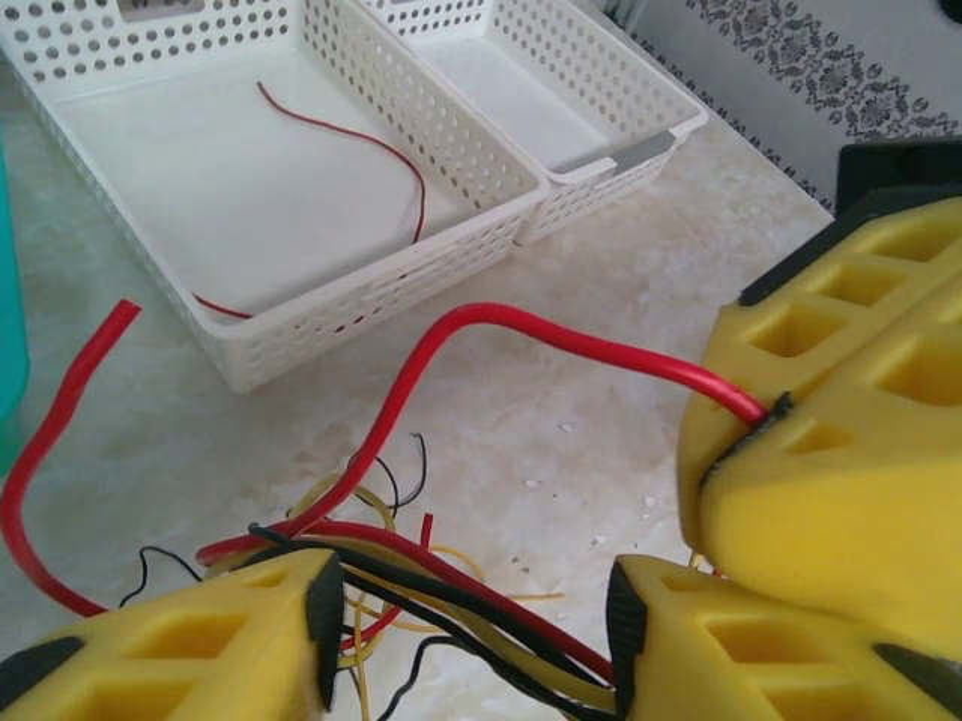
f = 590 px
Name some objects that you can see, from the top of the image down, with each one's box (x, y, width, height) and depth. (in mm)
white plastic basket: [0, 0, 547, 392], 435 mm
white plastic basket: [361, 0, 347, 242], 606 mm

